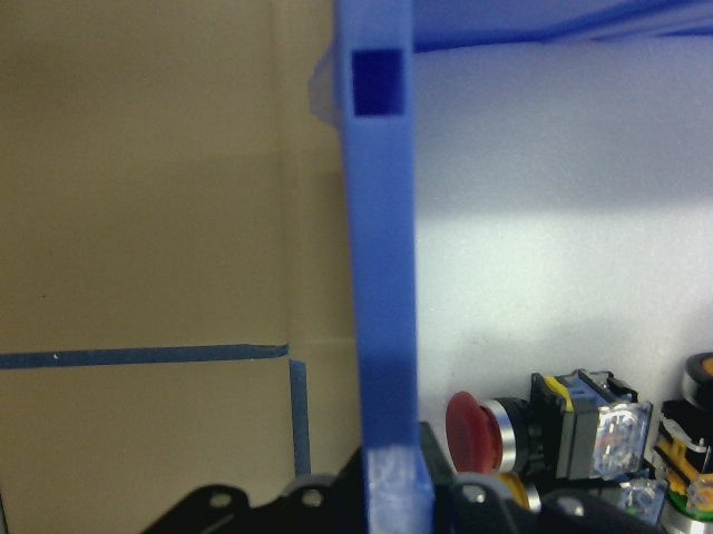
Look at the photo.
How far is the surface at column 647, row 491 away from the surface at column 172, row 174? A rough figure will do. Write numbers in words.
Three hundred ten millimetres.
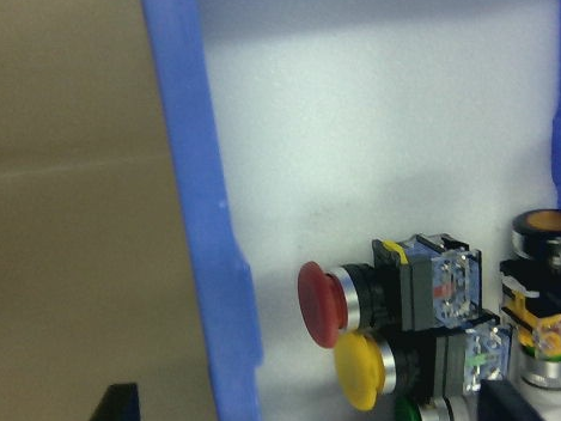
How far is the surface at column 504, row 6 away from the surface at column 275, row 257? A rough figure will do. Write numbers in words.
One hundred sixty-seven millimetres.
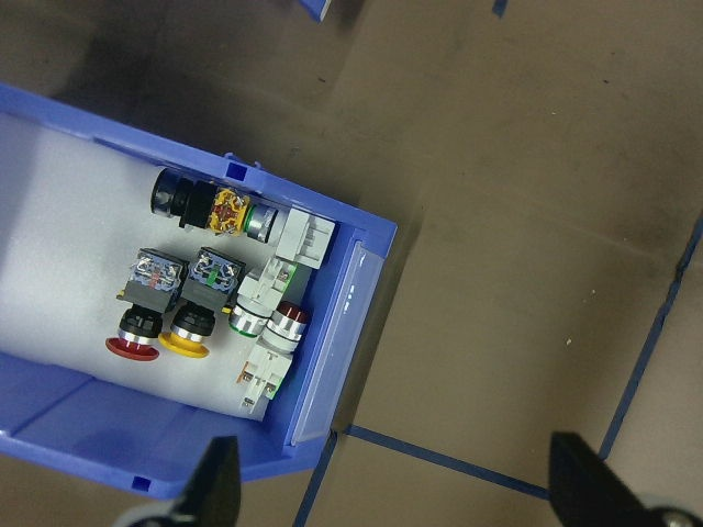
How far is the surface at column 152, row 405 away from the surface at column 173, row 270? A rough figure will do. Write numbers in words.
One hundred twelve millimetres.
